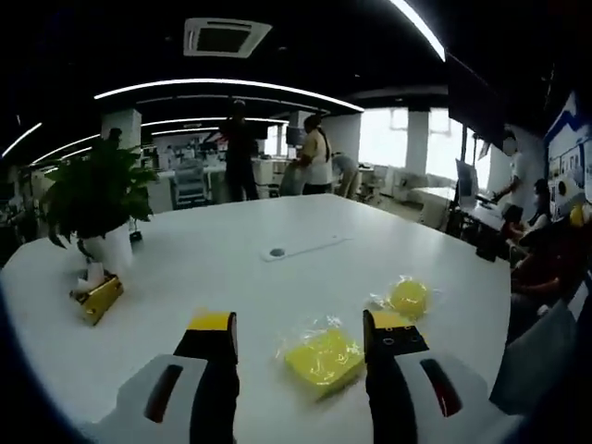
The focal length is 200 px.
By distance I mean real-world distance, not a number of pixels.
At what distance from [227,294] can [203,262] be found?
0.15 m

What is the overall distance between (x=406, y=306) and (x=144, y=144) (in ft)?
21.46

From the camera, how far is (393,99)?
12.635ft

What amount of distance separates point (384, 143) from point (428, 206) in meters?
3.39

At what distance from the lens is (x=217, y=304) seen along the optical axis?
327 mm

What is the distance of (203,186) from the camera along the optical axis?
2749 millimetres

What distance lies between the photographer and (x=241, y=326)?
285mm

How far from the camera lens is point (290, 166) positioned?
236.9cm

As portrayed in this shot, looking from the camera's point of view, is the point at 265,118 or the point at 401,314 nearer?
the point at 401,314

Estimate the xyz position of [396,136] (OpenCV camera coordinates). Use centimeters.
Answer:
(259.2, -229.8, 443.7)

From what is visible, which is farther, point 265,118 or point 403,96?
point 265,118

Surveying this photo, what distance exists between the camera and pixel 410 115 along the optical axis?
3.98 m

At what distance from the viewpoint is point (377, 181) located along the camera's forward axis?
4530mm

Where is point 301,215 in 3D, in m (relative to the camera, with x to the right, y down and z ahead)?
(0.006, -0.031, 0.864)

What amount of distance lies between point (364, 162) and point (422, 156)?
1765 millimetres

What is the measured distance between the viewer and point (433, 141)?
12.060ft

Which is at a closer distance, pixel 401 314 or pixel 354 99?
pixel 401 314

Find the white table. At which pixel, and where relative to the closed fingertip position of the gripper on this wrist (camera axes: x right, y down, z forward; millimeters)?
(231,277), offset (-151, 76, 287)
